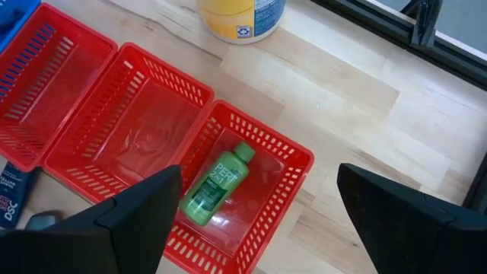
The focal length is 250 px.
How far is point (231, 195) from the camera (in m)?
0.287
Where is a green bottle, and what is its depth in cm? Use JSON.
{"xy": [217, 183], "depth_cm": 26.2}
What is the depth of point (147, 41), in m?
0.319
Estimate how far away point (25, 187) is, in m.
0.281
